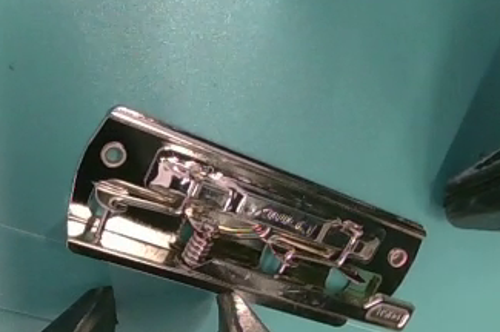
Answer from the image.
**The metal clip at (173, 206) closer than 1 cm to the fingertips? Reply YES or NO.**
NO.

